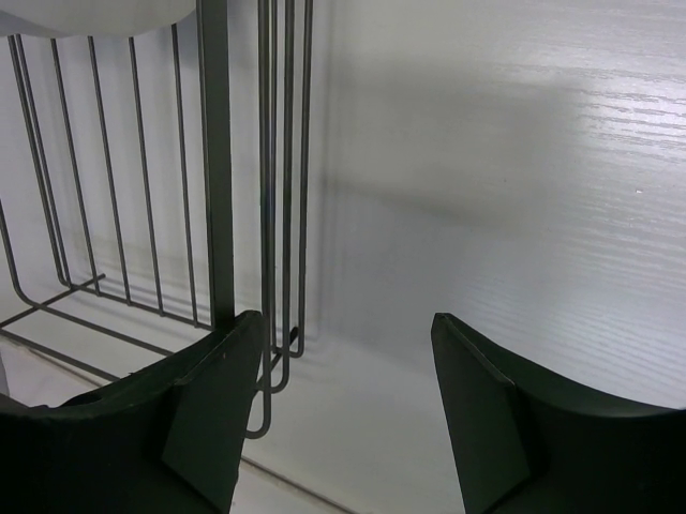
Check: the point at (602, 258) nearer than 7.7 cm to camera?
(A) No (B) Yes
A
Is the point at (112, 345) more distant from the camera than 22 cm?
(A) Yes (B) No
A
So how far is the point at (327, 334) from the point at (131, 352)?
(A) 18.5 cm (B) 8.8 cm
A
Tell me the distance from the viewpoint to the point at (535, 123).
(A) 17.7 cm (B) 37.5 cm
A
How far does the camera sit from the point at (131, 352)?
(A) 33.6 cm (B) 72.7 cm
A
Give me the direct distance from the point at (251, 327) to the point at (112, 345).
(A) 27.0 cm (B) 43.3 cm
A
